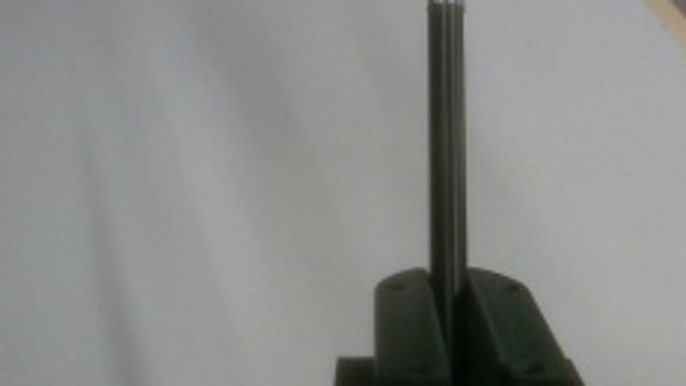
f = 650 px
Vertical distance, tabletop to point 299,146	0.0 inches
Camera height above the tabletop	7.0 inches
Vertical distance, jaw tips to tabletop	3.6 inches
